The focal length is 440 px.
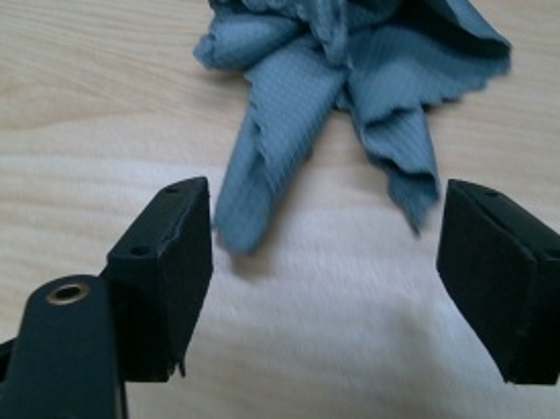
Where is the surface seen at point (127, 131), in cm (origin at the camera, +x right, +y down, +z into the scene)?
(-5.6, -2.9, 16.2)

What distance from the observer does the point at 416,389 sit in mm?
110

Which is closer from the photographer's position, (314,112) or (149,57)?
(314,112)

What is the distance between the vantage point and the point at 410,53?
16.3 centimetres

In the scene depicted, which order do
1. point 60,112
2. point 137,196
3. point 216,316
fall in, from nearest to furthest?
point 216,316 → point 137,196 → point 60,112

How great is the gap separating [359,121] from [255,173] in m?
0.04

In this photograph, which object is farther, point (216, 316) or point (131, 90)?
point (131, 90)

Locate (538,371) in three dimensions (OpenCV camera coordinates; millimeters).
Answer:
(43, 27, 72)

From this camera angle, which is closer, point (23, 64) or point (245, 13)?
point (245, 13)

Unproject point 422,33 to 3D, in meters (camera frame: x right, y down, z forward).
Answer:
(0.056, -0.069, 0.170)

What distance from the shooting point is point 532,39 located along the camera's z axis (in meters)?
0.17

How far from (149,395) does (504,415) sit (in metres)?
0.09

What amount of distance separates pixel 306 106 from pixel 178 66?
6.6 centimetres

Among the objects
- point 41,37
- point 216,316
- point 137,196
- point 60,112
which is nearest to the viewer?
point 216,316

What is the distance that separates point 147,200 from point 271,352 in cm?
6.4

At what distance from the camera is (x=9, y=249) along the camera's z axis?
139 mm

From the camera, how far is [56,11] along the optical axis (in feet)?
0.67

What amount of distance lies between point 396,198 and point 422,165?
14 millimetres

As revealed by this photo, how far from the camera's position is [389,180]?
0.14 meters

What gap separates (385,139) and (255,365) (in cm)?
7.7

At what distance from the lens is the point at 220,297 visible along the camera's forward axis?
12.6 centimetres

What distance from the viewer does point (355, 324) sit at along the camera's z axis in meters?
0.12

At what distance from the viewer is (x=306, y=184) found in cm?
14.4
